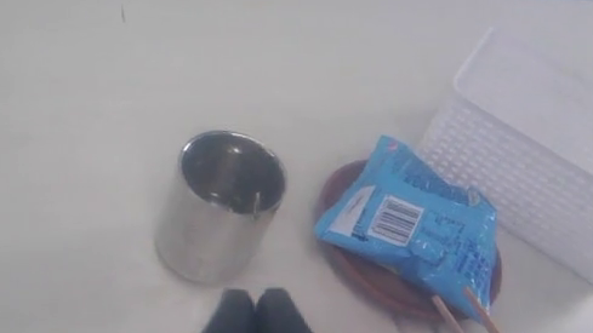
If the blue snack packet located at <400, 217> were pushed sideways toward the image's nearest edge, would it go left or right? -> right
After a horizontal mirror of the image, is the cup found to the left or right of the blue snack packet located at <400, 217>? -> right
